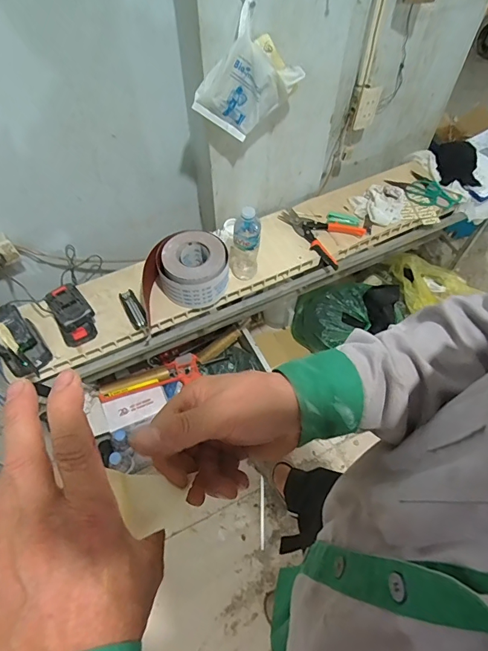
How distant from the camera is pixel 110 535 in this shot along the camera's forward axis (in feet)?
0.719

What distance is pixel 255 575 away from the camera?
1161 millimetres

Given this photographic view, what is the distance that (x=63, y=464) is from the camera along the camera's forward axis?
0.220m

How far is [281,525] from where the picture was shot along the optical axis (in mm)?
1228

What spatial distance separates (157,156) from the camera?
102.0 centimetres

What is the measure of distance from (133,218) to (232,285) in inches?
13.39

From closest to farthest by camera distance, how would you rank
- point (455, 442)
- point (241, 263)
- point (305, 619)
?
1. point (455, 442)
2. point (305, 619)
3. point (241, 263)

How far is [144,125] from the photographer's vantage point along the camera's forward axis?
0.941 m

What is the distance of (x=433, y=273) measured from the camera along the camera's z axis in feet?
5.162

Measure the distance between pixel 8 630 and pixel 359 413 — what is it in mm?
250

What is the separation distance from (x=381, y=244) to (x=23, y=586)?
3.810 ft

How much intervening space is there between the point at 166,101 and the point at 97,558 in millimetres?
938

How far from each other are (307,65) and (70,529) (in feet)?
3.372

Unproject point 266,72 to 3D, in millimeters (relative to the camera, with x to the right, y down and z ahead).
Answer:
(45, -498, 808)

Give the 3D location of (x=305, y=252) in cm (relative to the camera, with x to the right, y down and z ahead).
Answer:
(16.6, -19.9, 111.6)

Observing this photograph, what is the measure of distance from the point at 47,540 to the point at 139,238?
3.464 ft

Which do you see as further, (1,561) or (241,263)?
(241,263)

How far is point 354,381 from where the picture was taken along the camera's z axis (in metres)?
0.312

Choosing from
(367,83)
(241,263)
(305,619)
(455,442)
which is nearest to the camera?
(455,442)

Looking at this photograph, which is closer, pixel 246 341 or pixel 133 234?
pixel 133 234

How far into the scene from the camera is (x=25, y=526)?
21.1 cm

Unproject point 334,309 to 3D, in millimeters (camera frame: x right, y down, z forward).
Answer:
(315, -55, 1425)

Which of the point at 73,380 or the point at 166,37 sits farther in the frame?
the point at 166,37
